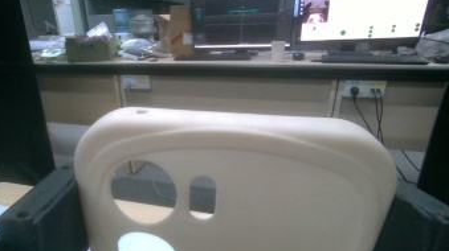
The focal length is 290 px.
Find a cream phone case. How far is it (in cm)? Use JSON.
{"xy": [233, 212], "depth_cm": 7.4}
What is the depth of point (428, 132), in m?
1.363
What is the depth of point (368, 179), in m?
0.067
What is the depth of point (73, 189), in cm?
7.8
